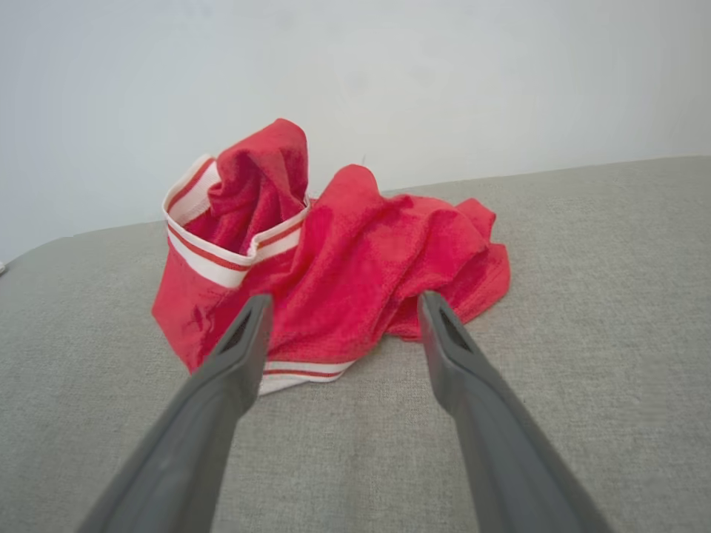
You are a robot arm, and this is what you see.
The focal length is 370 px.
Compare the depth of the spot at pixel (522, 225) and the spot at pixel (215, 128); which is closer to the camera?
spot at pixel (522, 225)
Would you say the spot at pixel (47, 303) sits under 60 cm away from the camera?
Yep.
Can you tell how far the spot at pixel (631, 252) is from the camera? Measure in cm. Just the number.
26.3
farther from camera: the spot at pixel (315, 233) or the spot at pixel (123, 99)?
spot at pixel (123, 99)
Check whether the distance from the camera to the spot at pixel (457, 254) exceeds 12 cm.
Yep.
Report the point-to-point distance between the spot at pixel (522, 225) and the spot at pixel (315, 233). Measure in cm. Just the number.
20.1
